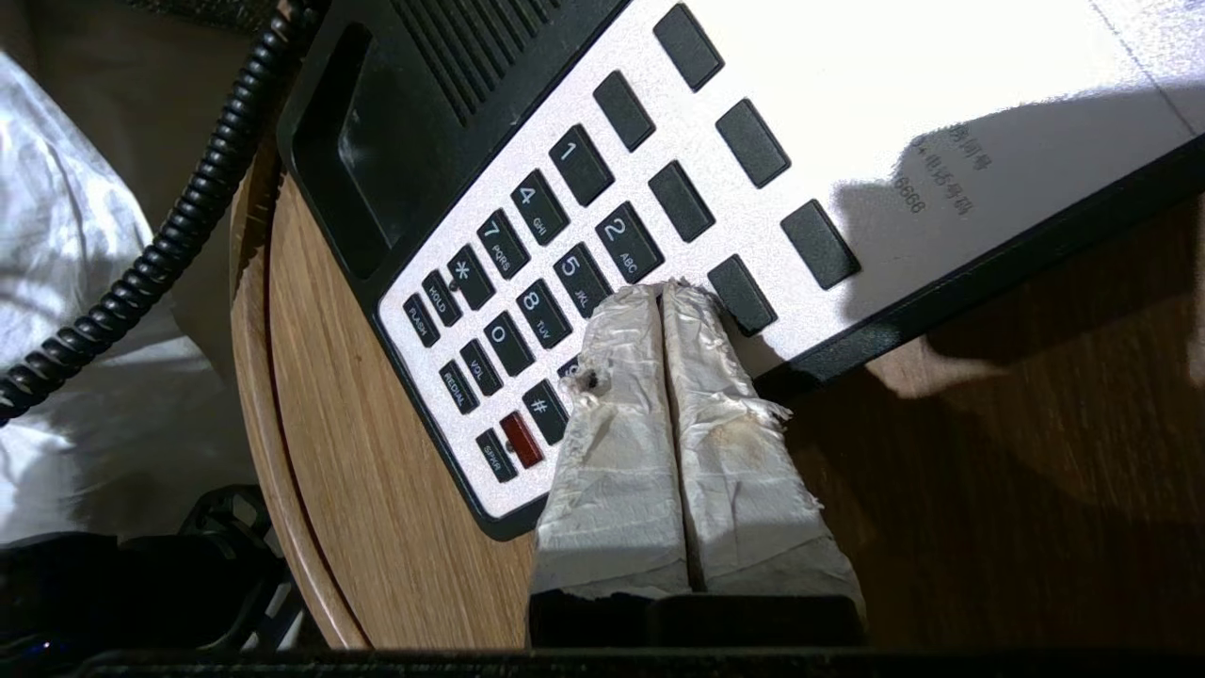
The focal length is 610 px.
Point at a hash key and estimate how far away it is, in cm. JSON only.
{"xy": [629, 246], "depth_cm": 12.5}
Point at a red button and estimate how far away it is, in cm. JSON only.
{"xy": [516, 431], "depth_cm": 15.9}
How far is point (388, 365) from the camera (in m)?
0.236
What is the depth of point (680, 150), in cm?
11.5
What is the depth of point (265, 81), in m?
0.216
